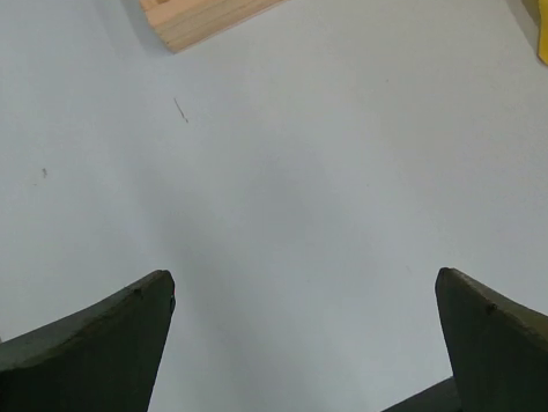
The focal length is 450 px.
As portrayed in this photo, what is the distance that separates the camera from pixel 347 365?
37.1cm

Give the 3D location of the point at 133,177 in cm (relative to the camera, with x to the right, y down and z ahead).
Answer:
(-12.7, -2.6, 41.7)

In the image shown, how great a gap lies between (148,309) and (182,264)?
0.279 m

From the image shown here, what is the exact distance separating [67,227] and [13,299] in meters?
0.084

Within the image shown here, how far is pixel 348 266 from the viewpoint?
378mm

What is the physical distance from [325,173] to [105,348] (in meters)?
0.305

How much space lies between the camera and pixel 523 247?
35.6cm

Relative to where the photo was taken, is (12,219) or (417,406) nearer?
(417,406)

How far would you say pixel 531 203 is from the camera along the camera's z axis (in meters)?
0.359

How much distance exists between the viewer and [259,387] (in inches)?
14.98

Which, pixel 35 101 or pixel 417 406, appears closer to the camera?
pixel 417 406

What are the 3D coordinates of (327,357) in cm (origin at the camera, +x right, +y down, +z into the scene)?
(4.6, 12.8, 37.4)

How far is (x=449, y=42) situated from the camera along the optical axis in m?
0.382

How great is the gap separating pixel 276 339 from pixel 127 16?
0.325 m

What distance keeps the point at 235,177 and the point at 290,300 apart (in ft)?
0.387

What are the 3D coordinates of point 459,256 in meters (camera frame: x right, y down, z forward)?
(0.156, 0.042, 0.364)

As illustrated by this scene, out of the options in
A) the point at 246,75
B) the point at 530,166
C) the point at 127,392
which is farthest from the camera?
the point at 246,75

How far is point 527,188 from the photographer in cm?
36.0

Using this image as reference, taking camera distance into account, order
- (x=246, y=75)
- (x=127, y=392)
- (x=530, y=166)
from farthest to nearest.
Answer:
(x=246, y=75), (x=530, y=166), (x=127, y=392)

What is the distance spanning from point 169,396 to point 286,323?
12.2 cm

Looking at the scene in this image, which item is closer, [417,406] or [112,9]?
[417,406]

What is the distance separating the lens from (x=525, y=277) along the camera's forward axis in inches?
13.92

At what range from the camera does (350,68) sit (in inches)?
15.50
